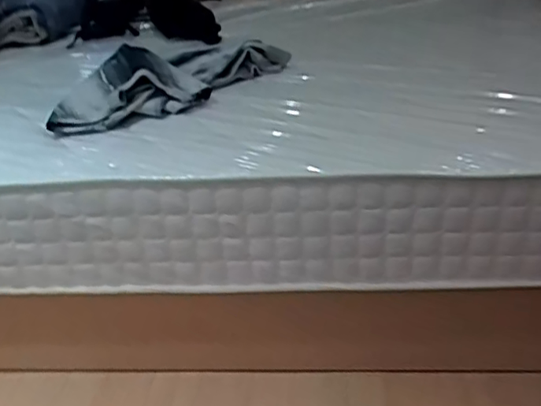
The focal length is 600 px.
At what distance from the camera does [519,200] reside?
36.63 inches

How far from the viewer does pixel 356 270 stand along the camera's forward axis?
1.03 m

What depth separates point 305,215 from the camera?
985 mm

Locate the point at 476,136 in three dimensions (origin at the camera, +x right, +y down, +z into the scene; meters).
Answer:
(0.341, -0.109, 0.984)

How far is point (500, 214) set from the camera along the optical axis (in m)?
0.95

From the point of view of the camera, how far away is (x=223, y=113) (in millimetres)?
1179

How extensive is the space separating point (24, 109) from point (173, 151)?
1.347ft

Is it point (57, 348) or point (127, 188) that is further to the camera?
point (57, 348)

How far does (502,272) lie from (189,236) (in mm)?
537

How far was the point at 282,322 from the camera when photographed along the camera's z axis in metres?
1.13

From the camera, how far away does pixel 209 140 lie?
3.566 ft

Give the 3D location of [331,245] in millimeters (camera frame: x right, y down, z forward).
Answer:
(104, 72, 1011)

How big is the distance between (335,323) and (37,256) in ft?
1.86

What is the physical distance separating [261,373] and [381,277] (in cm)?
34.6

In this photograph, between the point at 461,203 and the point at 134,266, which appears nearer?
the point at 461,203

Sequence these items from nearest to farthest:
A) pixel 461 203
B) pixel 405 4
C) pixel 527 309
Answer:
pixel 461 203 < pixel 527 309 < pixel 405 4

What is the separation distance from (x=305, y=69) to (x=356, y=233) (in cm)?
46.5

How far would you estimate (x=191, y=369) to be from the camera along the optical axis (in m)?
1.23

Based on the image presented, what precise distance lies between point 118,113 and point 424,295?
0.66 m

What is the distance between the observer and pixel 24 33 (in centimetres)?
173.1

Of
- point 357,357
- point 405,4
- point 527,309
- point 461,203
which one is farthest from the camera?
point 405,4

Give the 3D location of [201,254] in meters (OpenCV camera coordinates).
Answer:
(-0.124, 0.091, 1.065)

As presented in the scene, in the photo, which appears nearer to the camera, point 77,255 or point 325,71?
point 77,255
